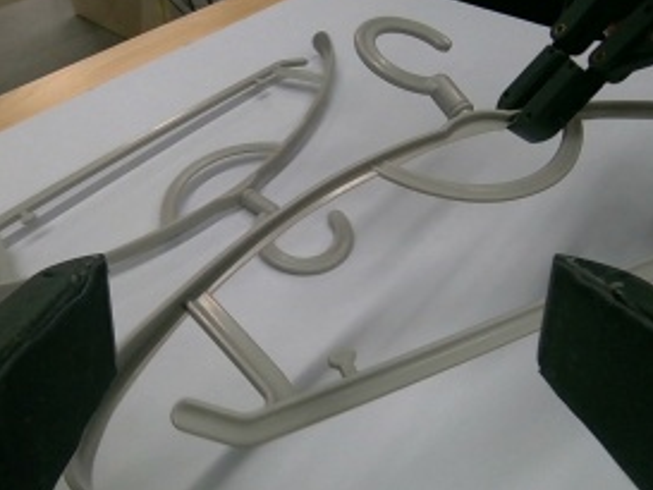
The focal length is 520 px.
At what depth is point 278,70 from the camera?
0.472 m

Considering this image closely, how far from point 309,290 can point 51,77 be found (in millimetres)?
385

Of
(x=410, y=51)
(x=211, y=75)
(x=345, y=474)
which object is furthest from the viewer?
(x=410, y=51)

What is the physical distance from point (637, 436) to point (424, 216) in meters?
0.290

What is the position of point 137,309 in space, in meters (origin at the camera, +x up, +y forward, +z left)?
(-0.038, 0.295, 0.111)

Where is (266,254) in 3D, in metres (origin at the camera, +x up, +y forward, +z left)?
(-0.006, 0.325, 0.038)

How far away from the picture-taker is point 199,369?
272mm

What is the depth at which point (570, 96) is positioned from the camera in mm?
255

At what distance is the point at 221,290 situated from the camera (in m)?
0.309

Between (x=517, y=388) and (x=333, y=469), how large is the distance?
0.347ft

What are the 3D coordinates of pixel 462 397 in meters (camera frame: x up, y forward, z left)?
(-0.078, 0.271, -0.068)

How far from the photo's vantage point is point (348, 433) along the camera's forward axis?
0.254 metres

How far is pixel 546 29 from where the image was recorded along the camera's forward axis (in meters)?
0.563

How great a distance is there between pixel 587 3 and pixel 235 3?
48.7 cm

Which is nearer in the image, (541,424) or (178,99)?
(541,424)

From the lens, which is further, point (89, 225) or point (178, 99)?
point (178, 99)

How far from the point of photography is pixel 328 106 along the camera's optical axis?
45.4cm

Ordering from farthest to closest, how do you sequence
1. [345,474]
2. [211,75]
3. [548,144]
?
1. [211,75]
2. [548,144]
3. [345,474]

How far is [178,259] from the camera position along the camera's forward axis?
0.324 meters

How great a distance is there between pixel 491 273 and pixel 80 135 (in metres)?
0.332

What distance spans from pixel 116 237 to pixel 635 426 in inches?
12.46

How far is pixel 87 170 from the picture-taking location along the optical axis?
36.3cm

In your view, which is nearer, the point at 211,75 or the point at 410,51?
the point at 211,75
